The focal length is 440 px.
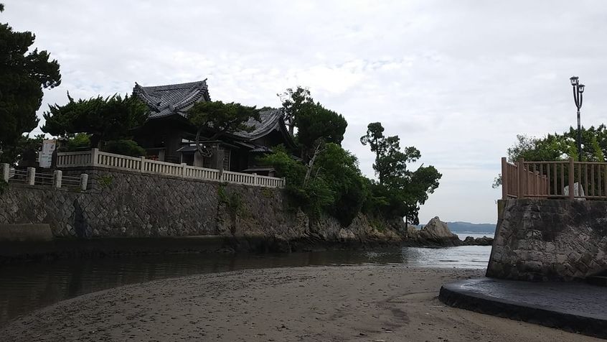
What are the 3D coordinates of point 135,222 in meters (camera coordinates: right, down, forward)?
(-8.13, 2.49, 21.42)

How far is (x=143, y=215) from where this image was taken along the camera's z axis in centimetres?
2189

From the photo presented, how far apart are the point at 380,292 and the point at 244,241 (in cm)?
1814

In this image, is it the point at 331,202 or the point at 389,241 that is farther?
the point at 389,241

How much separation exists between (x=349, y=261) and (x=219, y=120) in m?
11.6

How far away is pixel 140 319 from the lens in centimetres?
673

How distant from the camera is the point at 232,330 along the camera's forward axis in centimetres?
591

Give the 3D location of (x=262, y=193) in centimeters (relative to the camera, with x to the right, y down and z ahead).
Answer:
(-275, 153, 3002)

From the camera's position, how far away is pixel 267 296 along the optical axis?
8.74m

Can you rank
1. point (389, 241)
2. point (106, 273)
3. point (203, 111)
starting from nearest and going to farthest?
point (106, 273)
point (203, 111)
point (389, 241)

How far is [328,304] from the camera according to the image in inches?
306

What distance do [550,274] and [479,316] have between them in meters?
3.95

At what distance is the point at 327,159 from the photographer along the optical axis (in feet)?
113

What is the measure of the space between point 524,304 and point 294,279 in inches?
246

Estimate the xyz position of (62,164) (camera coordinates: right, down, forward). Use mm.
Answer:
(-11706, -296, 21366)

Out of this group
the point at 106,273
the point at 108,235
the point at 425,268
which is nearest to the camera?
the point at 106,273

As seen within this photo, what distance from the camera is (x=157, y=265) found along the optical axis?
16.7 metres

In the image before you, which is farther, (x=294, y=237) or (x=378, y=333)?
(x=294, y=237)

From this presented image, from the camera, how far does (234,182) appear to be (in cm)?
2795

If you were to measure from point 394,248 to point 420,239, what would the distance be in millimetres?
10926

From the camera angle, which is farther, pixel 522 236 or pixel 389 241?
pixel 389 241

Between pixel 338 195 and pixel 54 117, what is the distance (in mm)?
21453

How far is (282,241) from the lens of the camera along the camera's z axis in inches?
1133
